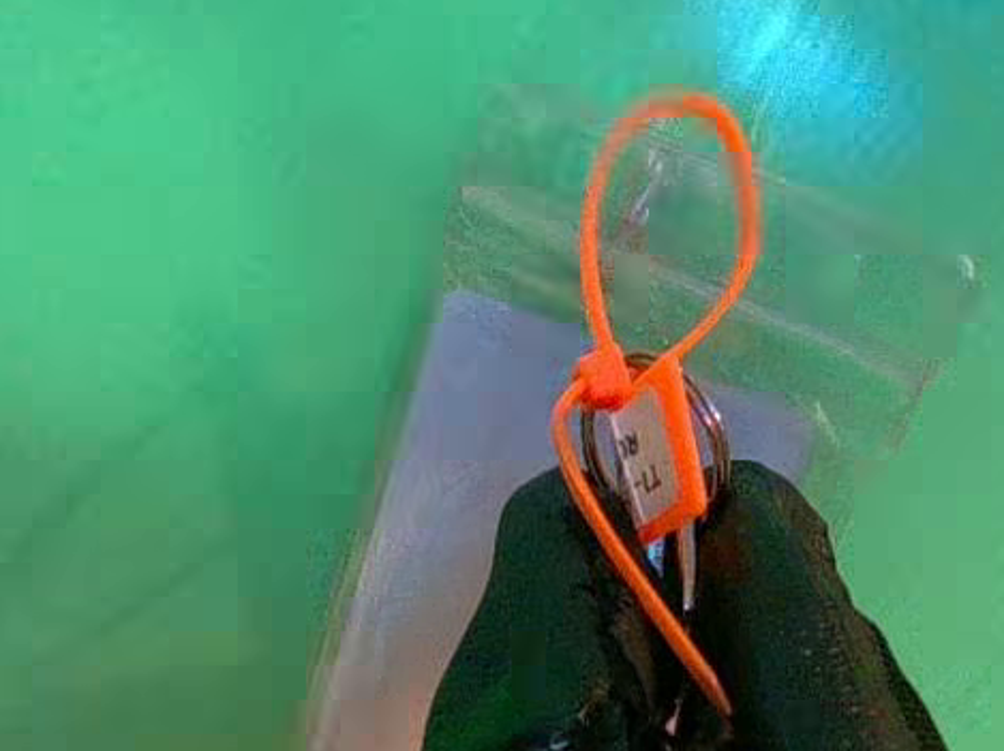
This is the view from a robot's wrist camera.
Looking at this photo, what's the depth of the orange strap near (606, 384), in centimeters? approximately 8.5 centimeters
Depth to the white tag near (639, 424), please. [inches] approximately 3.2 inches
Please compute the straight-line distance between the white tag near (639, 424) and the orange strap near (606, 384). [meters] approximately 0.006 meters
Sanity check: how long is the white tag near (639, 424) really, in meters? approximately 0.011 meters
